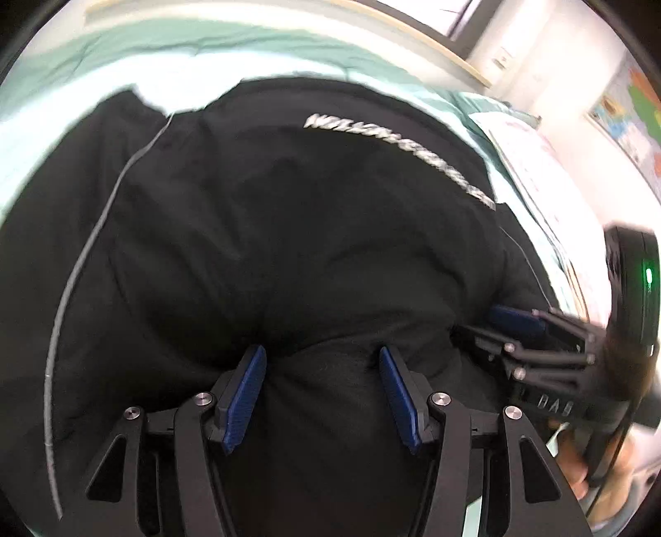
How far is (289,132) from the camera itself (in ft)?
0.412

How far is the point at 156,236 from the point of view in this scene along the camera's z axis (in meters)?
0.101

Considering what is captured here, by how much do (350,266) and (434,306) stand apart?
0.187 ft

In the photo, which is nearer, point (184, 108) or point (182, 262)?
point (182, 262)

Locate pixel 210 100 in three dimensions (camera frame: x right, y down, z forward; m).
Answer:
(-0.162, -0.255, 0.265)

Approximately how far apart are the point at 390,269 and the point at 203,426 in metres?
0.116

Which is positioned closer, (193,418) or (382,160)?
(193,418)

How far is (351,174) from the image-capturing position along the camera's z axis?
13.2 centimetres

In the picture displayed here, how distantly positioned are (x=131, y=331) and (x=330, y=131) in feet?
0.488

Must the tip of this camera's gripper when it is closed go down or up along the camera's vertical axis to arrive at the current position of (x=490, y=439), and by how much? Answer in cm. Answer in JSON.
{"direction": "down", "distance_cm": 1.9}

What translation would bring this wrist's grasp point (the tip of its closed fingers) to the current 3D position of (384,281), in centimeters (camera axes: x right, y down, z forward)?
(3.1, -3.5, 0.3)

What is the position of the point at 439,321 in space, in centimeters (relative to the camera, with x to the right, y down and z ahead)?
(6.8, 2.4, 14.1)

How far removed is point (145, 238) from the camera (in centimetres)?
9.9

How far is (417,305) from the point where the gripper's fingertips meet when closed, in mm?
55

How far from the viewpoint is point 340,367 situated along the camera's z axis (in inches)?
4.54

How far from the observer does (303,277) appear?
0.125 m

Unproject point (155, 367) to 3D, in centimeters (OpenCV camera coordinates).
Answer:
(-7.8, 3.9, 9.3)

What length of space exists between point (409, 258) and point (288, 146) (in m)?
0.093

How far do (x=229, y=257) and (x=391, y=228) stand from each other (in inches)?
3.34

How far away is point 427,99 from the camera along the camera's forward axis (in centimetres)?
55.2

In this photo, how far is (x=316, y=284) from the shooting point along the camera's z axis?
0.410 feet

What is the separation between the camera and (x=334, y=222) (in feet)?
0.419

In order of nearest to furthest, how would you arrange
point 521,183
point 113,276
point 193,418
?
1. point 193,418
2. point 113,276
3. point 521,183

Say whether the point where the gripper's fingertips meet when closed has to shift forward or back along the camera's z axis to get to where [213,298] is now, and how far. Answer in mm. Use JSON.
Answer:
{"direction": "back", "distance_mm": 22}

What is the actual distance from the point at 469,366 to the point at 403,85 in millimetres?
735

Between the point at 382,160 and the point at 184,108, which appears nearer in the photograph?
the point at 382,160

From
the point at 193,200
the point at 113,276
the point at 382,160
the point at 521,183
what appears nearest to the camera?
the point at 113,276
